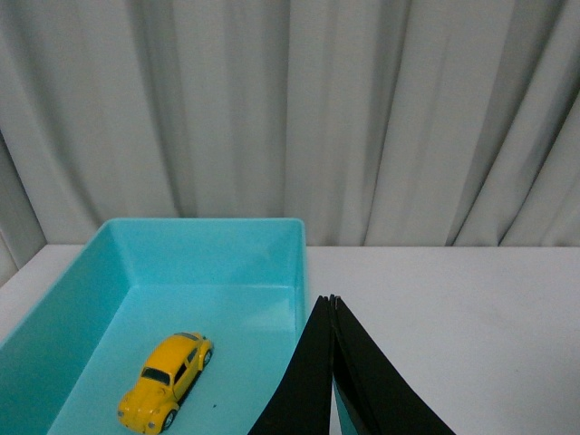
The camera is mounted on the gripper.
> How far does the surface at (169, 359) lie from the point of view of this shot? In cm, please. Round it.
34
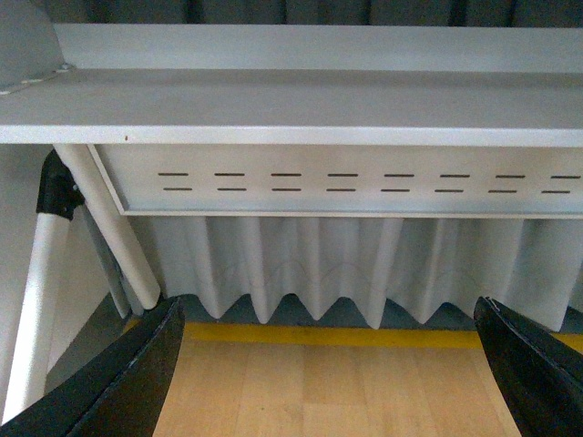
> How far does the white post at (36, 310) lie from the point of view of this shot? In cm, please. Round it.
46
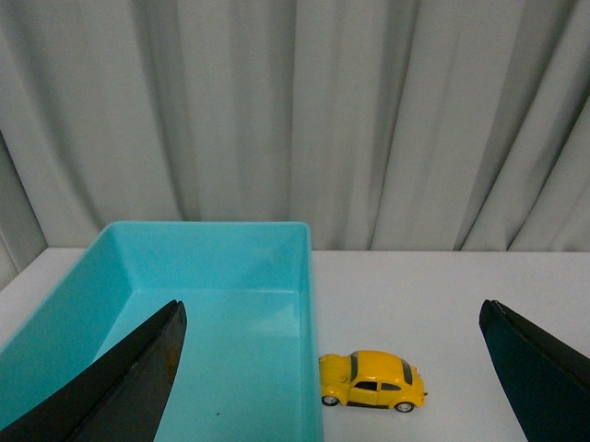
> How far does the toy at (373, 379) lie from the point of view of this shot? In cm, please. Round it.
34
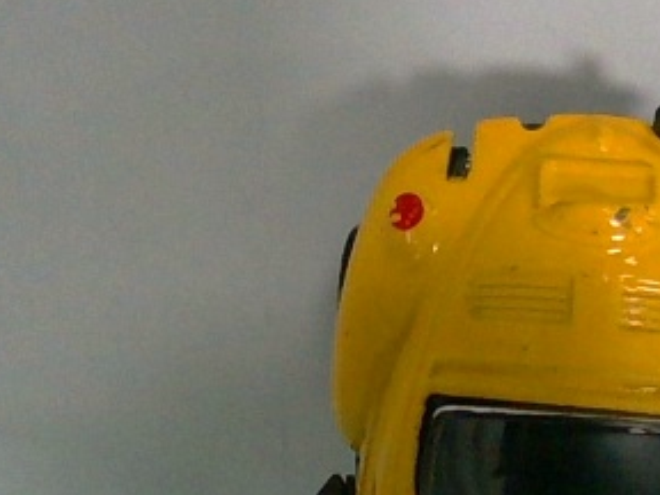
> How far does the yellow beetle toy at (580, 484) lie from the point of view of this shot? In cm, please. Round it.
7
